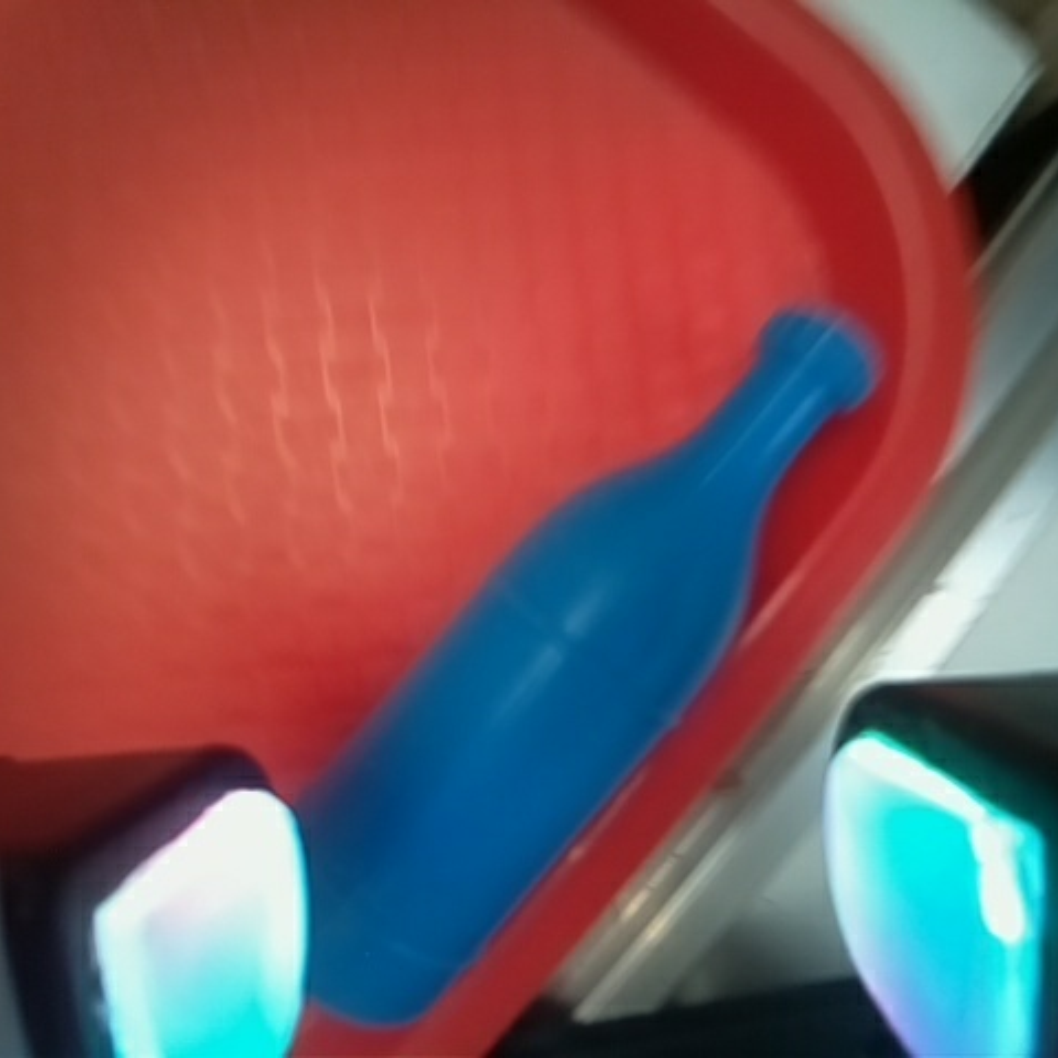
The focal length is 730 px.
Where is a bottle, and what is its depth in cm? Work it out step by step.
Location: (598, 629)
Opposite edges: (309, 971), (851, 332)
Size in the image = sqrt((851 - 309)**2 + (971 - 332)**2) = 838 px
True size ~ 10.5 cm
Depth = focal length * true size / size in the image = 730 * 10.5 / 838 = 9.1 cm
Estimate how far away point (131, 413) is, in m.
0.110
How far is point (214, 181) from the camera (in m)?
0.112
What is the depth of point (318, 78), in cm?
11.3
